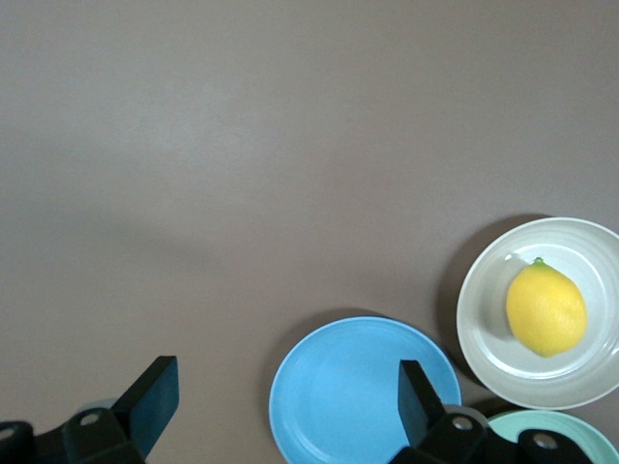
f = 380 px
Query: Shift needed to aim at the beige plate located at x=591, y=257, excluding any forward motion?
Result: right by 11.6 inches; up by 0.8 inches
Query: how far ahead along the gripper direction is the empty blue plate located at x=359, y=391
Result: 9.1 inches
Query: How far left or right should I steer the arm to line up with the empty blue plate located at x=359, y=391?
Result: right by 2.4 inches
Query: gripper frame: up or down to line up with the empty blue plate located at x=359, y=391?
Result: down
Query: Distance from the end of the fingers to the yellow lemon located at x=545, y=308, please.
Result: 10.8 inches
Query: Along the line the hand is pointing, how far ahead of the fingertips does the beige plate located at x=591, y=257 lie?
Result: 8.6 inches
